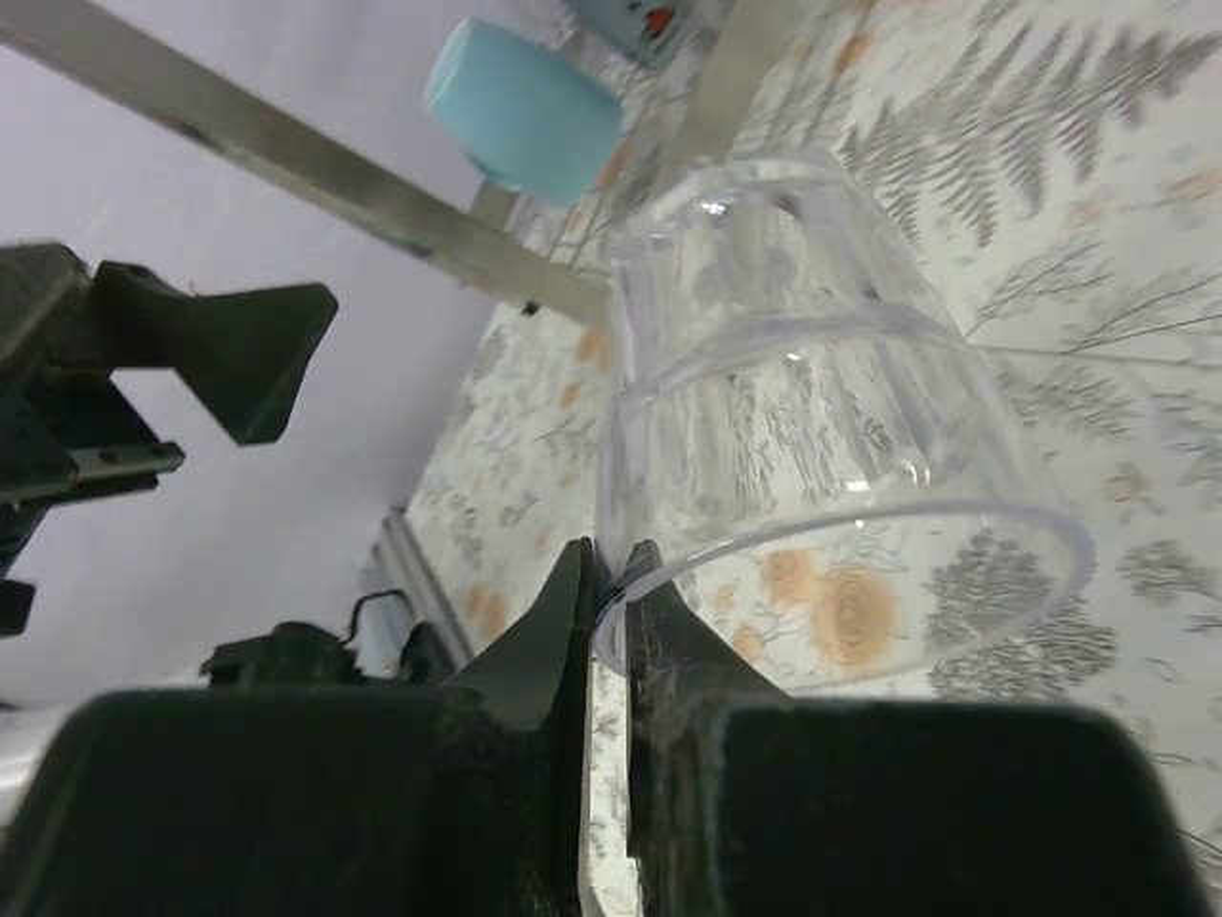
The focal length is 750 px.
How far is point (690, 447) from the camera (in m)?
0.113
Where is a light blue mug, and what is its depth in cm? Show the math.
Position in the image: (537, 125)
Opposite edges: (434, 69), (606, 160)
Size in pixels = sqrt((606 - 434)^2 + (160 - 69)^2) = 195 px
True size ≈ 11.4 cm
Depth = focal length * true size / size in pixels = 750 * 11.4 / 195 = 43.8 cm
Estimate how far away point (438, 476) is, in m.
0.683
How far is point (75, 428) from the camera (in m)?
0.267
